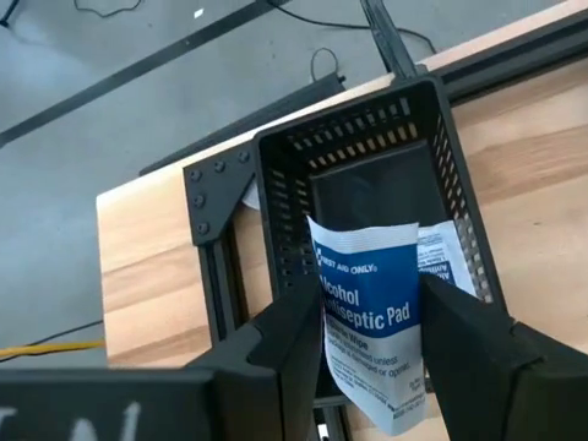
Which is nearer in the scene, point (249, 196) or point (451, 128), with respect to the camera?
point (451, 128)

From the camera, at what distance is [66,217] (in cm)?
166.2

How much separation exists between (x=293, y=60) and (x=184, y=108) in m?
0.451

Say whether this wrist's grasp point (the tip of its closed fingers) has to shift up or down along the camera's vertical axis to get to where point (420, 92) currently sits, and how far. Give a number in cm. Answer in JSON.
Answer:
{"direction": "up", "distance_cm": 8.9}

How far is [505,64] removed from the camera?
0.221 metres

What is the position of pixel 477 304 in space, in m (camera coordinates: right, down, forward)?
(0.038, 0.018, 0.079)

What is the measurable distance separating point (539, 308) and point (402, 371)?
0.490 ft

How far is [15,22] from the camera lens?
2097mm

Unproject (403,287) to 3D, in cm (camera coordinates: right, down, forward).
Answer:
(2.7, 1.6, 9.4)

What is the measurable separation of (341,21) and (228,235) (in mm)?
1219

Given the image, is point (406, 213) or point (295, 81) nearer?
point (406, 213)

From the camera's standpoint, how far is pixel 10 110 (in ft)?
6.464

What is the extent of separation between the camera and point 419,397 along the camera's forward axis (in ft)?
0.346

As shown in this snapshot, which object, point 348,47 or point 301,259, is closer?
point 301,259

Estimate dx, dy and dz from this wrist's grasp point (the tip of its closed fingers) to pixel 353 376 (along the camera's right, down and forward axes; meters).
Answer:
(-0.005, 0.023, 0.000)

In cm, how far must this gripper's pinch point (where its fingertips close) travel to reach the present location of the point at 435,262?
12.4

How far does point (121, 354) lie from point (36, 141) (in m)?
1.874

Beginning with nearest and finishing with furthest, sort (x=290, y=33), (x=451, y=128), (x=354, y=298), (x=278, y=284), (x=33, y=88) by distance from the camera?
(x=354, y=298), (x=451, y=128), (x=278, y=284), (x=290, y=33), (x=33, y=88)

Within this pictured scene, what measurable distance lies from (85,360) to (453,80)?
1503 millimetres

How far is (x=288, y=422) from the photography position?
0.066 meters

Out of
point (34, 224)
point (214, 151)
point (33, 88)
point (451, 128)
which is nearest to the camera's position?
point (451, 128)

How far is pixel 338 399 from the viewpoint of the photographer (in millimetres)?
190

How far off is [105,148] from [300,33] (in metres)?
0.891

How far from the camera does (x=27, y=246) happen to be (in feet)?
5.662

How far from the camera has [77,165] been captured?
1698 millimetres

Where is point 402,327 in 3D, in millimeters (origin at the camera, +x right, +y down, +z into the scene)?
(27, 27, 96)

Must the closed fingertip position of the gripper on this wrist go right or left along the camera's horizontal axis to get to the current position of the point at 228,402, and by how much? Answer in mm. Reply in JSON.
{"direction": "left", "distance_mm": 28}
